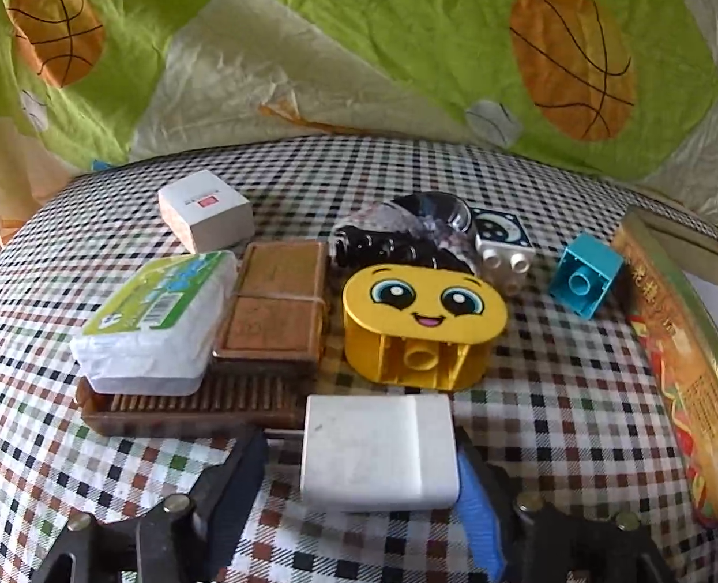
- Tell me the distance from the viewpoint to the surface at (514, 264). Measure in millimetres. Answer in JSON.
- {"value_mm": 163}
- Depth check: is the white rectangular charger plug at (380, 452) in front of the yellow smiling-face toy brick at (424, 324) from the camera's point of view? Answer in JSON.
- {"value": true}
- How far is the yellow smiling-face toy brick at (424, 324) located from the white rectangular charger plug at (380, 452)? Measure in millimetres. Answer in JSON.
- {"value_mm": 47}
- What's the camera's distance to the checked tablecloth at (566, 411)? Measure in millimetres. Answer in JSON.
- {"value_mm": 128}
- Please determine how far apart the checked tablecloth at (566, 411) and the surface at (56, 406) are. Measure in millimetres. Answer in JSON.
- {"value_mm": 241}
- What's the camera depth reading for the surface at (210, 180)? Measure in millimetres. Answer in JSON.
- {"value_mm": 221}
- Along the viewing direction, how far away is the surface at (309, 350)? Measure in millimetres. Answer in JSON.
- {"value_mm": 131}
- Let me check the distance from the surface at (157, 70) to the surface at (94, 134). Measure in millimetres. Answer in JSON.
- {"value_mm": 99}
